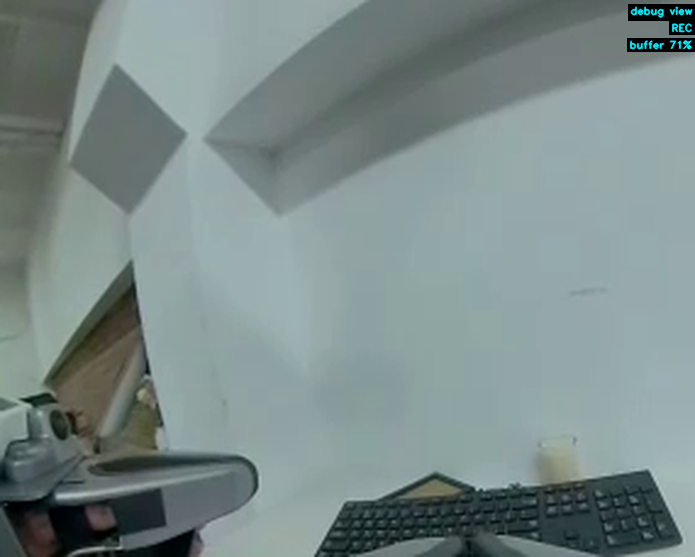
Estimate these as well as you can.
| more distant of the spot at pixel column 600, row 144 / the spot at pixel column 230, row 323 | the spot at pixel column 230, row 323 |
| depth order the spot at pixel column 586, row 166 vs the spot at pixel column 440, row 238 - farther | the spot at pixel column 440, row 238 |
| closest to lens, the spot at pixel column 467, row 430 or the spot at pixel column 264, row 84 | the spot at pixel column 467, row 430 |
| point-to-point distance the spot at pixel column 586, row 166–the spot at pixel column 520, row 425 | 40 cm |
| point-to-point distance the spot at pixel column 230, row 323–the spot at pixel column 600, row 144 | 70 cm |
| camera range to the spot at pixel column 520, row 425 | 49 cm |
